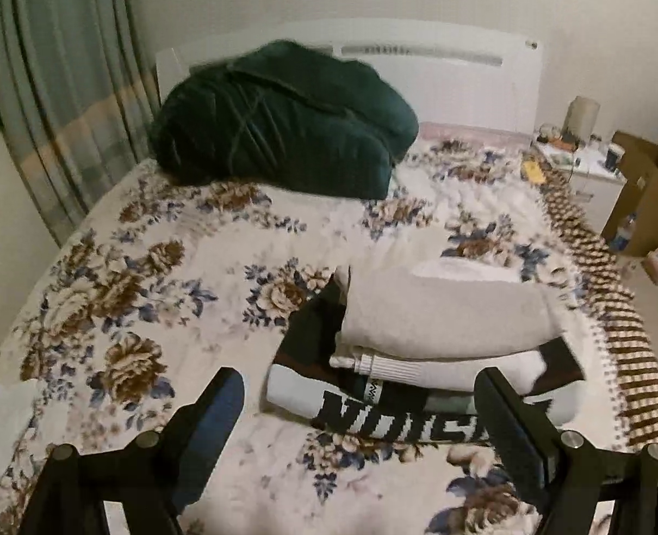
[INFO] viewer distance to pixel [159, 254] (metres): 0.80
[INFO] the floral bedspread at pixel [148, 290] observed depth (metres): 0.71
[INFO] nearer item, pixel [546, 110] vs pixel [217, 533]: pixel [217, 533]
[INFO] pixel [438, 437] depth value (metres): 0.44
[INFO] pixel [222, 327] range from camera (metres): 0.64
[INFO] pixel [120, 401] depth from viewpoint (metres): 0.52
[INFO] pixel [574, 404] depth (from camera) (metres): 0.38
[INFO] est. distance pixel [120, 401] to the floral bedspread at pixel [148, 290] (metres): 0.28
